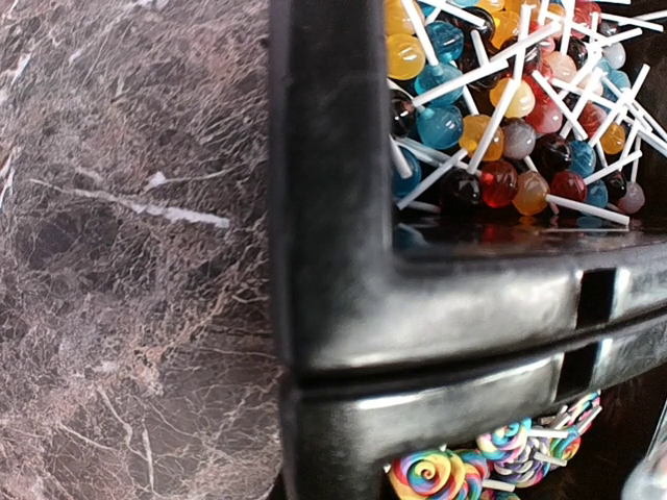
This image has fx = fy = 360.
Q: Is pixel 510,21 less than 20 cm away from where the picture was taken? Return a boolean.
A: True
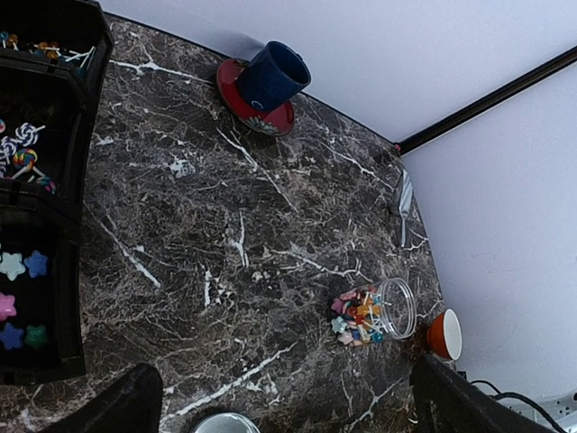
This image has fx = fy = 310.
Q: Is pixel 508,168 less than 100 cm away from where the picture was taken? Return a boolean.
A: True
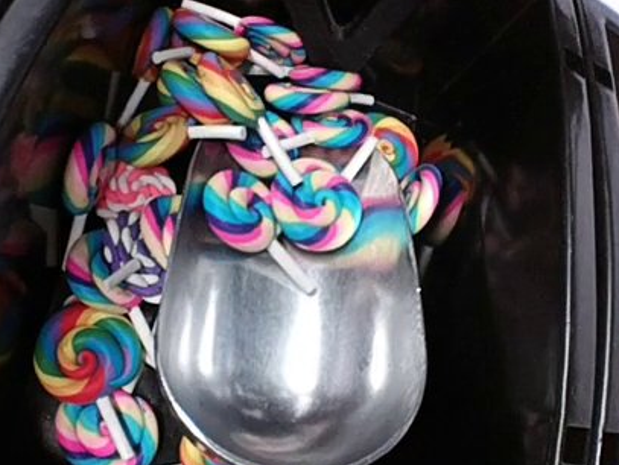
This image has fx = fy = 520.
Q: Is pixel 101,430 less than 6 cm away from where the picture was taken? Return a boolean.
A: False
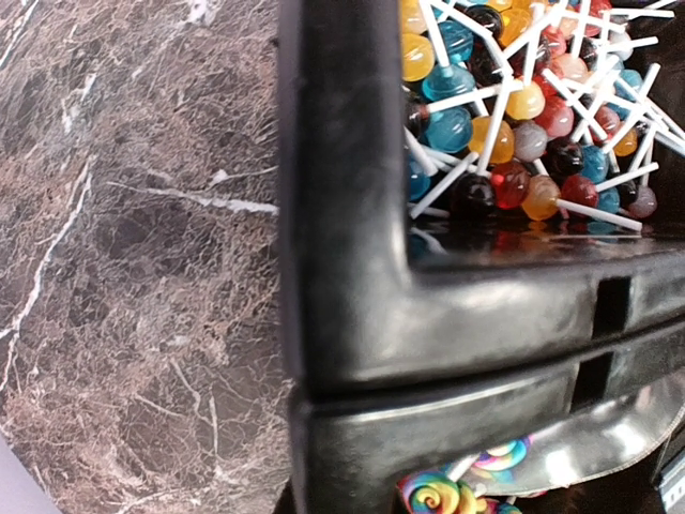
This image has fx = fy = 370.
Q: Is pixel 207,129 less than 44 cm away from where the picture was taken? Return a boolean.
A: True
